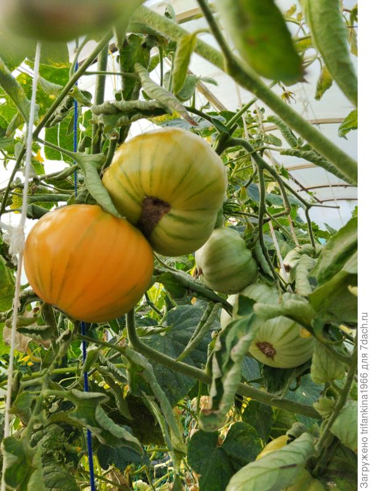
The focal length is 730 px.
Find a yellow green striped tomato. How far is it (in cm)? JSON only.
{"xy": [168, 188], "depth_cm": 61.0}
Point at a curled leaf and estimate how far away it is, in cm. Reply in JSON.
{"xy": [161, 94], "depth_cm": 55.5}
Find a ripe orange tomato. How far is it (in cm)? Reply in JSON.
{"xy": [88, 263], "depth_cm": 58.4}
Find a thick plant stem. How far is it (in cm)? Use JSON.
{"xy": [259, 93], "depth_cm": 47.5}
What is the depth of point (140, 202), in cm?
62.5
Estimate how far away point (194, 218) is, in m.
0.635
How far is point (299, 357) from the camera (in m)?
0.705
